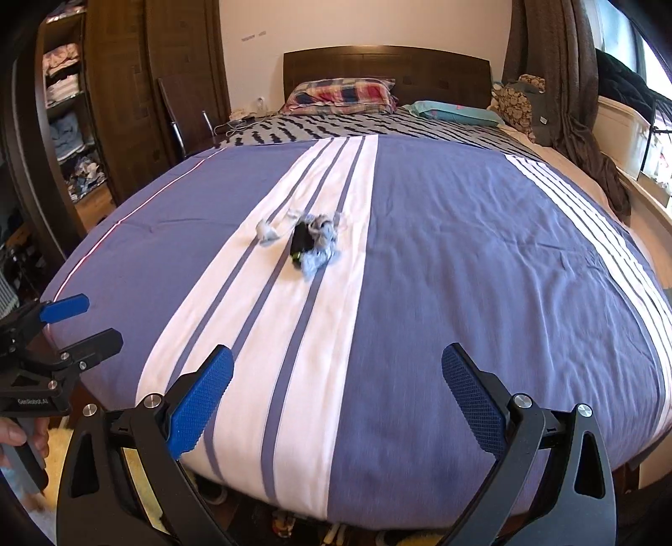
Can you measure the surface at [384, 120] to the surface at [203, 298]? Give it in centimetres. Round it. Answer: Around 115 cm.
What's the camera depth reading for the surface at [187, 441]? Give it in centimetres. Round it. Answer: Around 6 cm.
Is the surface at [203, 298] less than 11 cm from the camera? Answer: No.
Find the distance between the surface at [346, 292] and the camera. Give it in centimetres. Round it. Answer: Around 25 cm.
Please report the distance between the lens and the surface at [384, 120]. Give it in centimetres. Round it. Answer: Around 104 cm.
